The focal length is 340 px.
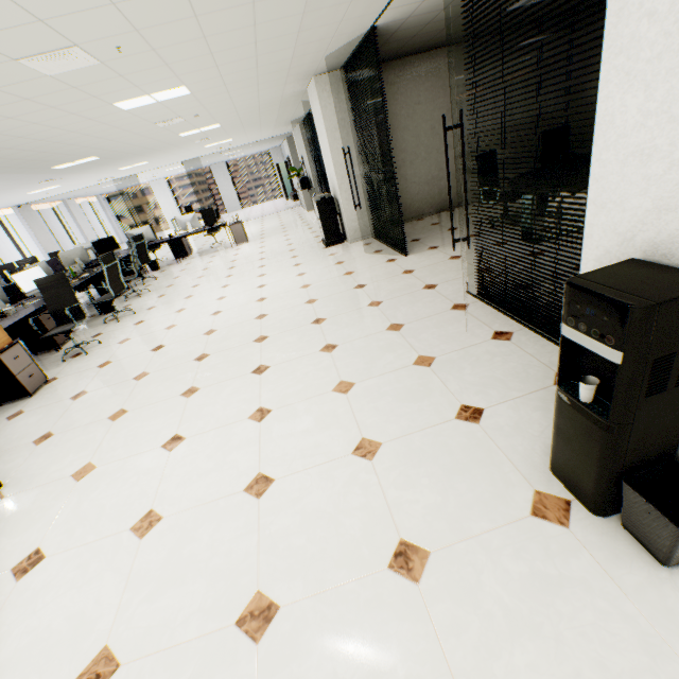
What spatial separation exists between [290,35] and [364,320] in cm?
333

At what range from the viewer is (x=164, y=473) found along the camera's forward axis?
255 cm

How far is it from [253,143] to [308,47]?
1254cm

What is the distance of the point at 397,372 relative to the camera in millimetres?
2945

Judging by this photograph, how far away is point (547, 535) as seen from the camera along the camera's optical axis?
5.19 feet

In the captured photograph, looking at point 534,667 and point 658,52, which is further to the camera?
point 534,667

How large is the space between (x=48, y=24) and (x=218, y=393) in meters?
3.05

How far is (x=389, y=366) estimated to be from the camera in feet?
10.0

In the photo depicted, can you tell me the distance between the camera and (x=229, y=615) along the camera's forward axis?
1.61 metres

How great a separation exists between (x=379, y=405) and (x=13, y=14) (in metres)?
3.59

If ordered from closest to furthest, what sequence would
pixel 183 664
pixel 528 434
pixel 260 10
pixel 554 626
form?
pixel 554 626 → pixel 183 664 → pixel 528 434 → pixel 260 10

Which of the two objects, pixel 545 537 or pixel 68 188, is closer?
pixel 545 537

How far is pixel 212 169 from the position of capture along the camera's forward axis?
22.1 meters

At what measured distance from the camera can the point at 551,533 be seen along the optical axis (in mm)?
1586

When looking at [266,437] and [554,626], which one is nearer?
[554,626]

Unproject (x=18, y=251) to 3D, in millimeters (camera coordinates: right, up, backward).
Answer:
(-13906, 3793, -14711)

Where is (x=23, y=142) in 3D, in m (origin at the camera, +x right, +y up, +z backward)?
(-4.81, 3.00, -5.17)

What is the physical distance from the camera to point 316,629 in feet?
4.85

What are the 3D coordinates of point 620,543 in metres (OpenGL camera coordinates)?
(1.23, -0.89, -1.49)

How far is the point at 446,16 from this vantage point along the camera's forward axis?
4.69 m

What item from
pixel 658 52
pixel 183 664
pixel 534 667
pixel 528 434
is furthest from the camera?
pixel 528 434

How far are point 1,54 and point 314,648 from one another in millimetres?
4466

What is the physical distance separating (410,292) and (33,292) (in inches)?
273
